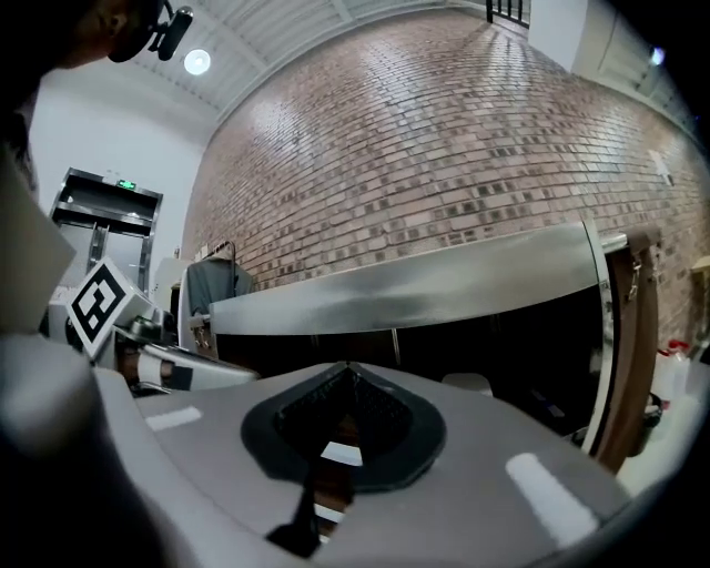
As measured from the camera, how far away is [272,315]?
26.6cm

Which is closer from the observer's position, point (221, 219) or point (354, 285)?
point (354, 285)

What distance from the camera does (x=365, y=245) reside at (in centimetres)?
76.2

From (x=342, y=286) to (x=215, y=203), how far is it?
2.299 m

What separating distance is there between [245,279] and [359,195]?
0.887m

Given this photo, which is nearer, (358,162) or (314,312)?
(314,312)

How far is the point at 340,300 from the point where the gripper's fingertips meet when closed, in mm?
114

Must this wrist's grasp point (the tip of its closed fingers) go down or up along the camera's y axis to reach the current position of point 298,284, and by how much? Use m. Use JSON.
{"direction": "up", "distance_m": 0.047}

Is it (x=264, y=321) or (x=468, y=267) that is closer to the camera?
(x=468, y=267)

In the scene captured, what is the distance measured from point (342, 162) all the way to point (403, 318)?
39.17 inches

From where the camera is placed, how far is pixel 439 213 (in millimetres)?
638

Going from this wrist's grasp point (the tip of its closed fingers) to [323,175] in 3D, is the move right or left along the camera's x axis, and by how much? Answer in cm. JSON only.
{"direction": "left", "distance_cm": 16.8}

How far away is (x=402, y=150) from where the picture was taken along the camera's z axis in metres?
0.718

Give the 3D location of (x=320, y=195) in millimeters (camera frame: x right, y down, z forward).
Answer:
(-188, -486, 897)

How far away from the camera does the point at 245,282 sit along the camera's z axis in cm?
100.8

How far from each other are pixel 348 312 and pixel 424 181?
75.0 cm

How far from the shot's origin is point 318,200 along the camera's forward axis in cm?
89.7

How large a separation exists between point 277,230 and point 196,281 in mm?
569

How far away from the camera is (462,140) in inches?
23.46

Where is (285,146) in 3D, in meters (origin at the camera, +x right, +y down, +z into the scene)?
(-0.543, -1.080, 1.097)

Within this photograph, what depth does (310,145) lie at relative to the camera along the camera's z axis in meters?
0.981

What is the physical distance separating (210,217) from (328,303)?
91.06 inches

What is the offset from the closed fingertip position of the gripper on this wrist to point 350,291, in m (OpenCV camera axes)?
(0.003, -0.039, 0.106)

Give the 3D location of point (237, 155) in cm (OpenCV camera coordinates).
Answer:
(-136.1, -147.7, 148.8)

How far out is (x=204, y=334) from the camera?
1.314 feet

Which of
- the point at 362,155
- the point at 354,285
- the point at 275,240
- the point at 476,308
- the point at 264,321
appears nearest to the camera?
the point at 476,308

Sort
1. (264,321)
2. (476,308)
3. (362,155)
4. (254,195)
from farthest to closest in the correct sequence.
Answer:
(254,195), (362,155), (264,321), (476,308)
